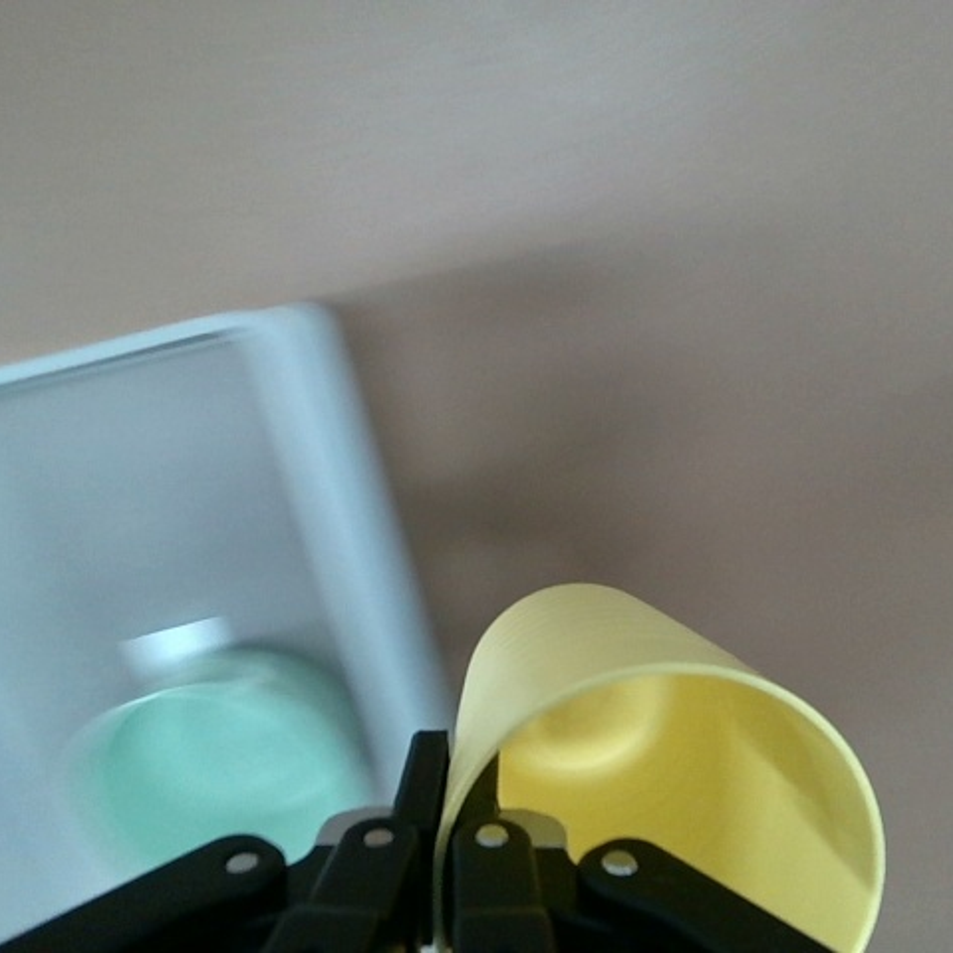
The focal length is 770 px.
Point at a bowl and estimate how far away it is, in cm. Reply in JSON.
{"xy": [221, 763], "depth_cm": 37.5}
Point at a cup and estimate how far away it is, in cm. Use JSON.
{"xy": [666, 763], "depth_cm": 21.4}
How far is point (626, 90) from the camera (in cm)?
28.0
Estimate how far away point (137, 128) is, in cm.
28.0
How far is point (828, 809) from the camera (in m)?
0.165
